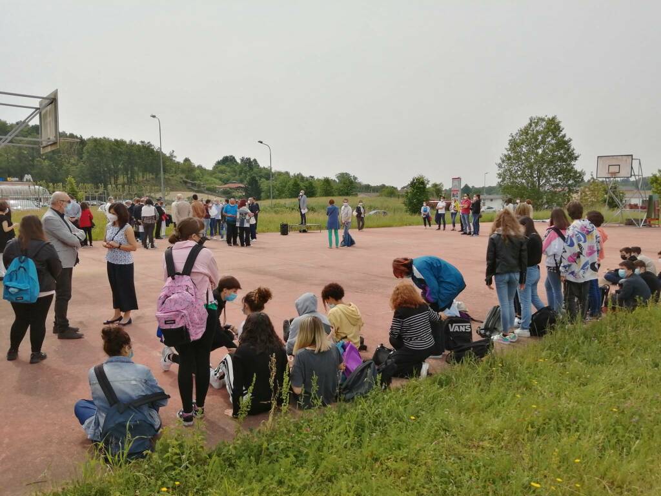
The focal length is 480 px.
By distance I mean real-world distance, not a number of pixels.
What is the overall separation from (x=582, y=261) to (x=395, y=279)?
4701mm

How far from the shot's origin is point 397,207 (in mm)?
58406

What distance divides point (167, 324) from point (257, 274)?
7.22 metres

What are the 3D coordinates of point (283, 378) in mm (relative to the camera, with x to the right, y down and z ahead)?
(-398, 1105, 4051)

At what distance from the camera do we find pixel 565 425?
12.3 ft

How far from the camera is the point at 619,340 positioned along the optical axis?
220 inches

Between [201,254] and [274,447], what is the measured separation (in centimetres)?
158

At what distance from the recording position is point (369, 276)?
10773mm

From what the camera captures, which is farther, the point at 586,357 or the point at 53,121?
the point at 53,121

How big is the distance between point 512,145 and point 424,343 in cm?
6936

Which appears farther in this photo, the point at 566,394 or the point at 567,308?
the point at 567,308

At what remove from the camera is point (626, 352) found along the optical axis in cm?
528

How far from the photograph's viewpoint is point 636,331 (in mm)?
5836

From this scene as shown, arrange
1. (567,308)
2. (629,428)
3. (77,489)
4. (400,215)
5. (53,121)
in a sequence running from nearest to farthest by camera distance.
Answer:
(77,489) → (629,428) → (567,308) → (53,121) → (400,215)

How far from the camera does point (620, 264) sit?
24.1 ft

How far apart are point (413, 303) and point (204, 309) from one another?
2.06 meters

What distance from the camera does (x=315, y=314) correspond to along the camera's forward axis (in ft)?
15.6

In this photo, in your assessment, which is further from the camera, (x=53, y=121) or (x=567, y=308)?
(x=53, y=121)

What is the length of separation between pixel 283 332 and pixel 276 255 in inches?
312

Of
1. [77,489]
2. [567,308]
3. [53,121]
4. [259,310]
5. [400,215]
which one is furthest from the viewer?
[400,215]

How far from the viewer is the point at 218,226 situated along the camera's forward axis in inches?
795

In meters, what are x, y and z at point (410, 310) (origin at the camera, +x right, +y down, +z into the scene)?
(0.80, 0.63, 4.77)

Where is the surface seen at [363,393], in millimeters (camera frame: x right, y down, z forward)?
(295, 1292, 4230)
